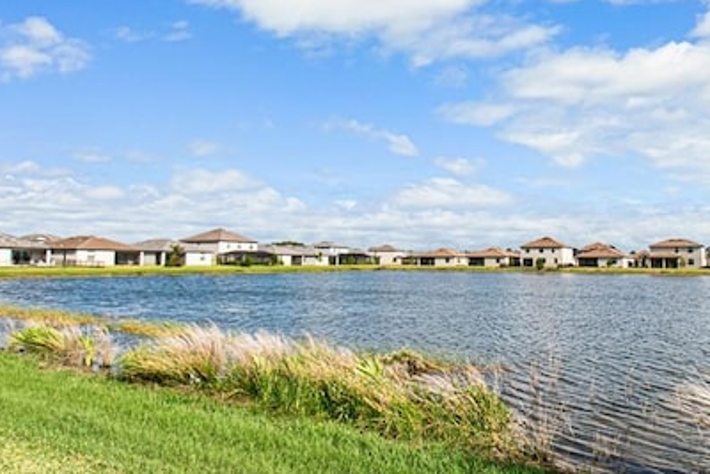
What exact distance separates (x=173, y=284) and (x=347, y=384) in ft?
194

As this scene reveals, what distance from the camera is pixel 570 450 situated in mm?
10454

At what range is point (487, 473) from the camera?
7164 mm

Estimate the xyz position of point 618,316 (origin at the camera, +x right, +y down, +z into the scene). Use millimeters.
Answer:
(13346, 4063, 34578)

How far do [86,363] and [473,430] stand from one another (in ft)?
33.4

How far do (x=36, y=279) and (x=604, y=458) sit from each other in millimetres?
70209

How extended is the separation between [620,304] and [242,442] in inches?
1548

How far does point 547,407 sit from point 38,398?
8973 mm

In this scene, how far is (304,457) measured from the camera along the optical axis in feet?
24.7

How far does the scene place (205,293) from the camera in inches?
2161

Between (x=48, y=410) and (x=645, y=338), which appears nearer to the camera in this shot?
(x=48, y=410)

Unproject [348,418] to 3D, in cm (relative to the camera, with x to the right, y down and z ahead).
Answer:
(-8, 263, 1021)

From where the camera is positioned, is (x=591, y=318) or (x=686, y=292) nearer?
(x=591, y=318)

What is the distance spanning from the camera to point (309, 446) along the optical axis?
26.4 feet

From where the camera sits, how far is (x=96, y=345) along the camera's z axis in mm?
17738

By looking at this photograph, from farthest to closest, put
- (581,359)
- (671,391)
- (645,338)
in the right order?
(645,338) > (581,359) > (671,391)

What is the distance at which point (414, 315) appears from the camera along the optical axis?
36493 millimetres

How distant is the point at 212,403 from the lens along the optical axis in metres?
10.9

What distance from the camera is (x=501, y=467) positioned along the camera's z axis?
24.4 ft

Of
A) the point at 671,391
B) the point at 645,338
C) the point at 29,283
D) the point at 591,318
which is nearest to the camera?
the point at 671,391

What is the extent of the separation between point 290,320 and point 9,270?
187 ft

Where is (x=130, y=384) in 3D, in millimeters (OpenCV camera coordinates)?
(-4045, 2673, 12993)

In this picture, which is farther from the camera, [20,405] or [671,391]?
[671,391]
